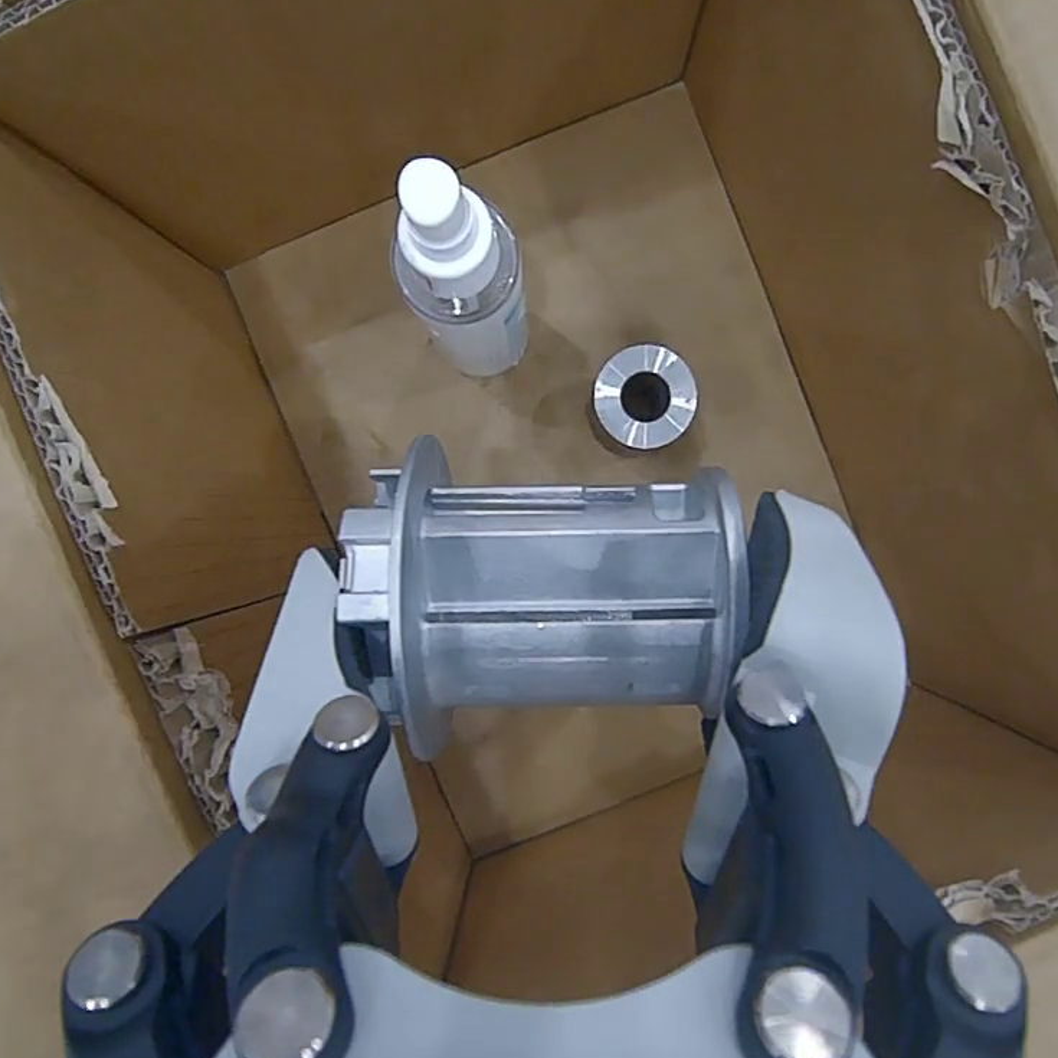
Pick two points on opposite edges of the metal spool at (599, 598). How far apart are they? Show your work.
True size ~ 5.9 cm
Edge pixels: (338, 598), (747, 598)
Size in pixels = 747 - 338 = 409 px
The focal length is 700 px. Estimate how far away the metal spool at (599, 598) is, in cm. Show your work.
Depth = focal length * true size / size in pixels = 700 * 5.9 / 409 = 10.1 cm
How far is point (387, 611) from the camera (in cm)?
9.8
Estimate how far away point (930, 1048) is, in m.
0.06
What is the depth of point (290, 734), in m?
0.09
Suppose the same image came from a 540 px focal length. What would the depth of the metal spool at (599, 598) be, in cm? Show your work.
Depth = focal length * true size / size in pixels = 540 * 5.9 / 409 = 7.8 cm
